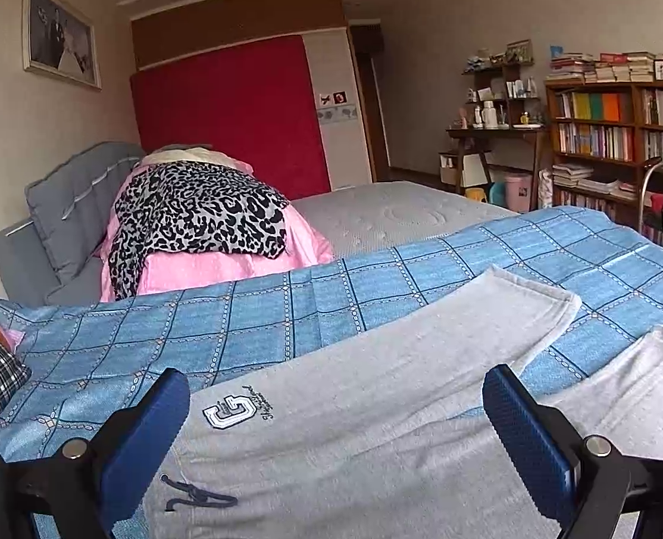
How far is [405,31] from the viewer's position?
425.2 cm

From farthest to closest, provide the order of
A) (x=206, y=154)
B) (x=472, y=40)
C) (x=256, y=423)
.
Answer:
(x=472, y=40) > (x=206, y=154) > (x=256, y=423)

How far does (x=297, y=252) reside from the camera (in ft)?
4.015

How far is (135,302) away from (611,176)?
282.0 centimetres

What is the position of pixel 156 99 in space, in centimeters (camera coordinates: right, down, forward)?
(-179.7, -172.8, 315.3)

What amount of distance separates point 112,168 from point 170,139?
168.9cm

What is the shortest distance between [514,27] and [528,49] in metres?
0.283

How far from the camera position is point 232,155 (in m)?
3.445

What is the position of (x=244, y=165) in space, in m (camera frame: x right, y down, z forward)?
(-0.615, -0.730, 2.453)

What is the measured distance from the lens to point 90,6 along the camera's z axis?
6.033 ft

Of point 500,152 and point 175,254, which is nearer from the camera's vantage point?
point 175,254

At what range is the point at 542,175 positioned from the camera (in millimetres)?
2471

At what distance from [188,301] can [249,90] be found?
318.1 centimetres

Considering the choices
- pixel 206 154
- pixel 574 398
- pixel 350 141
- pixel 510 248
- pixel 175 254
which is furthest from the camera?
pixel 350 141

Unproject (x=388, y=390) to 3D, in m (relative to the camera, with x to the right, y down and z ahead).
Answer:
(0.075, 0.161, 0.466)

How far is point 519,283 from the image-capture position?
64.5cm

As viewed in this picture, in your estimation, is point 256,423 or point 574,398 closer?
point 574,398

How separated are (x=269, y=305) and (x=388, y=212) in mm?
1443

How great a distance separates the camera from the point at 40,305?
1040 millimetres

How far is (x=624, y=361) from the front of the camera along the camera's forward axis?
1.173ft

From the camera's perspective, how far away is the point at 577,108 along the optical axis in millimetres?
2038

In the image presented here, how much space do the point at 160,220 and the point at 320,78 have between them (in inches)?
124.14

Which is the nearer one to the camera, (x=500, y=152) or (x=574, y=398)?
(x=574, y=398)
